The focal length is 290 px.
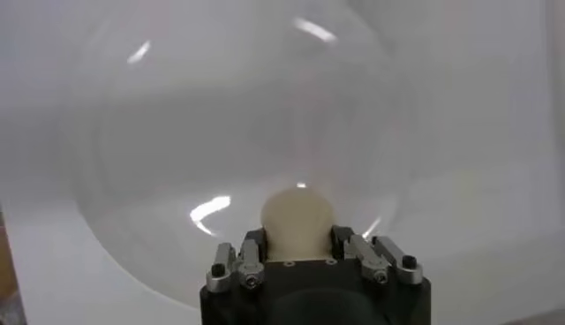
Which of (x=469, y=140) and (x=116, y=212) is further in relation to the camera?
(x=469, y=140)

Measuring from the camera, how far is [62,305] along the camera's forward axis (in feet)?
0.88

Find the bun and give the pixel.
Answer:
(297, 219)

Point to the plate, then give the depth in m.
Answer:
(160, 150), 0.270 m

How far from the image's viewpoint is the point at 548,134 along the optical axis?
0.34 m

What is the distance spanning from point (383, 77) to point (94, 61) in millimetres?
269

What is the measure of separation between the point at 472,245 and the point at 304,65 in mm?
279

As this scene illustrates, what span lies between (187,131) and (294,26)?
5.67 inches

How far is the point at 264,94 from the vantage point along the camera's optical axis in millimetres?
283

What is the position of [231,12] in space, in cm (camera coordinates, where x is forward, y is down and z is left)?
(27.0, -14.5, 5.0)

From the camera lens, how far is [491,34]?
1.067ft

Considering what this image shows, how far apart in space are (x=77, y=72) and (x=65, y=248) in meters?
0.16

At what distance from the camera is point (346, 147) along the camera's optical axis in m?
0.30

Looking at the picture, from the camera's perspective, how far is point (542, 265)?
13.64 inches

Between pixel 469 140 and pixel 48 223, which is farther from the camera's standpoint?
pixel 469 140

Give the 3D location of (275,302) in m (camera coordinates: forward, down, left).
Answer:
(0.132, 0.061, 0.004)

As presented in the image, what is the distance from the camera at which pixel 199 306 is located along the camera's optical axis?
0.28m

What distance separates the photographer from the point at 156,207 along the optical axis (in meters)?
0.27

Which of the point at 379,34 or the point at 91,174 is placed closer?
the point at 91,174
